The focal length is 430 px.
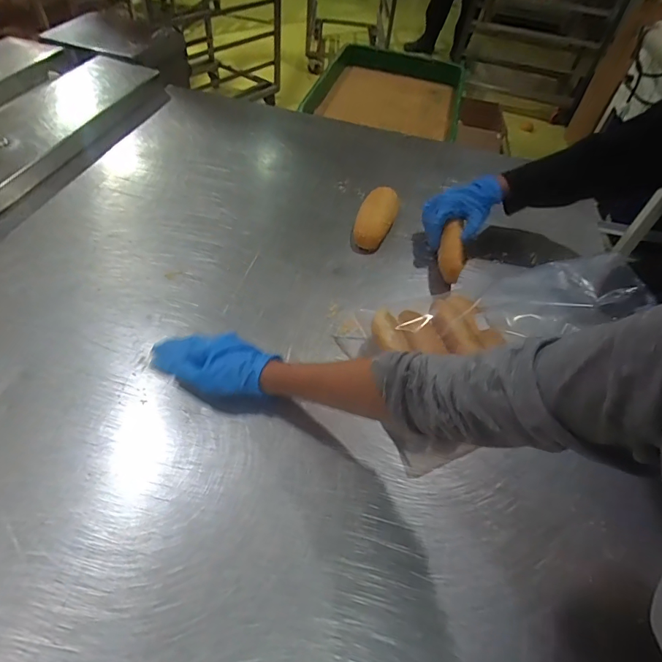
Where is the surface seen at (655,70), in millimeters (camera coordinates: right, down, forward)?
(913, -734, 1212)

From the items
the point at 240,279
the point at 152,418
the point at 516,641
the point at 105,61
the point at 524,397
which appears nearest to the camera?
the point at 524,397

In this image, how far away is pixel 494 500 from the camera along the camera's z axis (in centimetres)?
48.0

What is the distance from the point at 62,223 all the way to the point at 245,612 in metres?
0.647

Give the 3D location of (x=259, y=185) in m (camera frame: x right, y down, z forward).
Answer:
(-0.139, -0.285, 0.842)

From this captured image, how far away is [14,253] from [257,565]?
59.0cm

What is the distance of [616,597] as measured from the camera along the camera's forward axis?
434 mm

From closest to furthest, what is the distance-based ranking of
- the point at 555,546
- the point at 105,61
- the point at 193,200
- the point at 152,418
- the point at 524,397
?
the point at 524,397 < the point at 555,546 < the point at 152,418 < the point at 193,200 < the point at 105,61

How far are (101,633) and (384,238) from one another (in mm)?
646

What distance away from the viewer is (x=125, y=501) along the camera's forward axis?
45.3cm

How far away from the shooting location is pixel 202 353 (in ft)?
1.735

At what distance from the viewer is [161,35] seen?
1172mm

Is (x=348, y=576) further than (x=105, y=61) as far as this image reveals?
No

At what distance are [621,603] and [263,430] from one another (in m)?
0.412

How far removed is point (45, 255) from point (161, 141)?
41.0 centimetres

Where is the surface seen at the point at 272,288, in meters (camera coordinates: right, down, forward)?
(-0.092, -0.067, 0.674)

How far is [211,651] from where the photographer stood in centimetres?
38.3

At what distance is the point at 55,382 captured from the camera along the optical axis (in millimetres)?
540

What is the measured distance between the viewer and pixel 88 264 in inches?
26.02

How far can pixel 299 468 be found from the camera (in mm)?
495

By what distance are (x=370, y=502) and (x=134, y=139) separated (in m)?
0.868

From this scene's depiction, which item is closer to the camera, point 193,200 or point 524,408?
point 524,408
